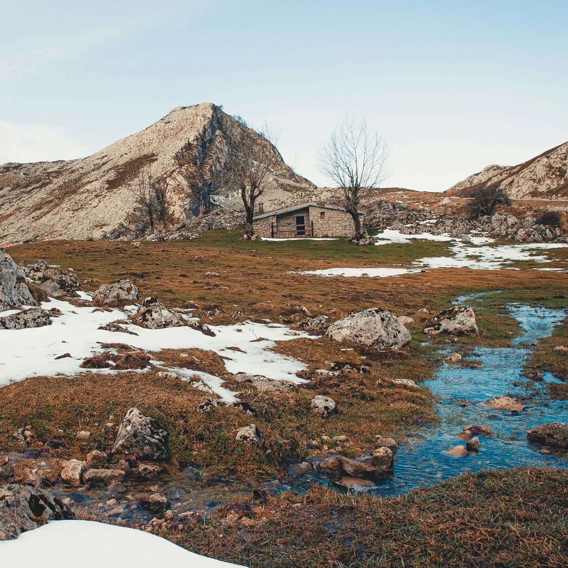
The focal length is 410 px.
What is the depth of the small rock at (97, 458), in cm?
711.3
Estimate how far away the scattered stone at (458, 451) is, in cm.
820.3
